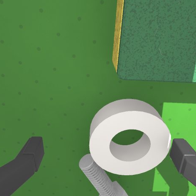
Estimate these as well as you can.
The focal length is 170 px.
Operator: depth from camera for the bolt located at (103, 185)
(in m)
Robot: Roughly 0.15 meters.
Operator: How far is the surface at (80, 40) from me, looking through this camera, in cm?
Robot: Roughly 12 centimeters.
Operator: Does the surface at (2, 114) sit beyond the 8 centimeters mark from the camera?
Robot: Yes.
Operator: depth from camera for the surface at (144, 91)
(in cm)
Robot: Roughly 13 centimeters.
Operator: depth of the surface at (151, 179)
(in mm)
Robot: Roughly 178 millimeters.
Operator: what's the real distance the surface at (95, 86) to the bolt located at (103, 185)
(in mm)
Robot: Roughly 90 millimeters.
